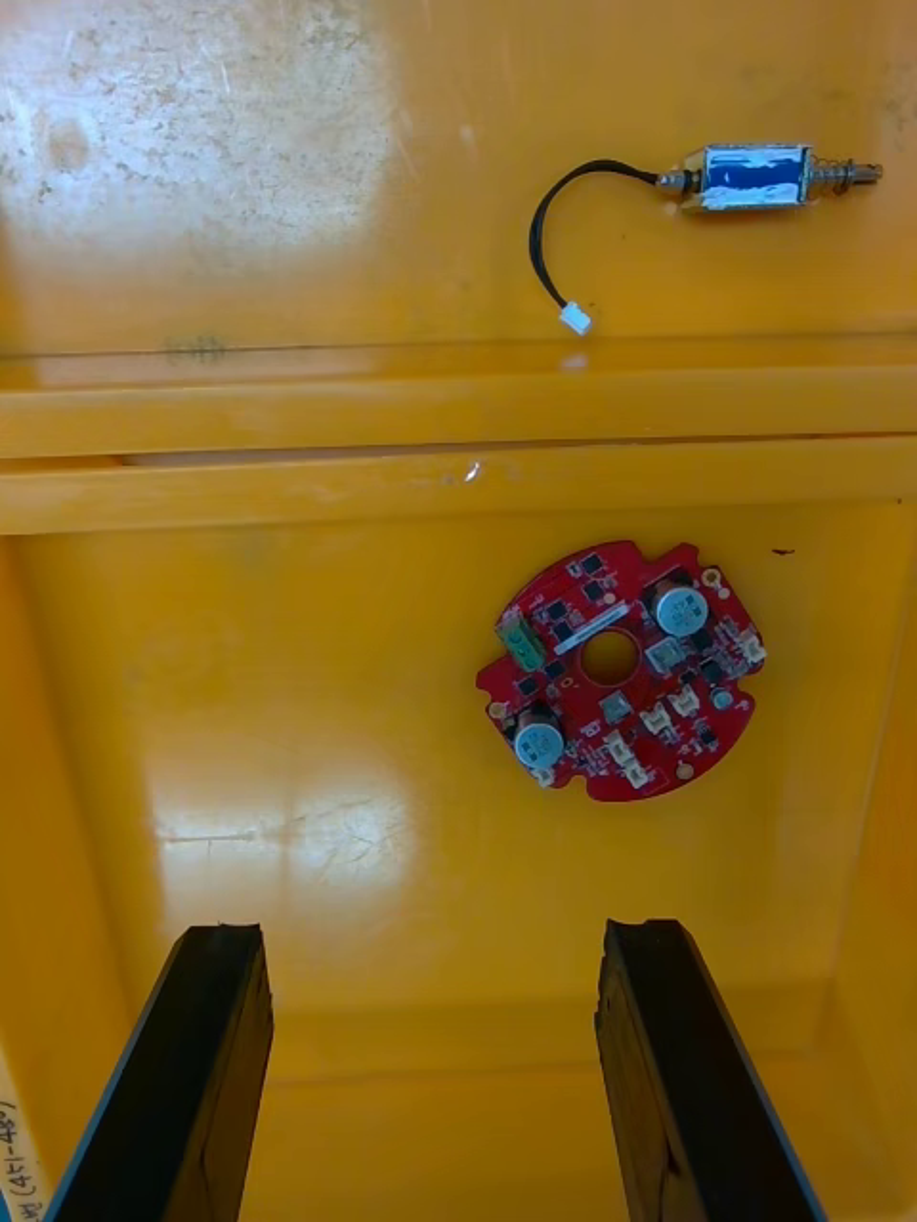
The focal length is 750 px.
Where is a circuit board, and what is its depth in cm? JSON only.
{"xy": [682, 701], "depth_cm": 25.5}
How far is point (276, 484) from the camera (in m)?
0.174
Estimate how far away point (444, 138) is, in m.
0.207
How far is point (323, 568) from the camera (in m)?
0.248
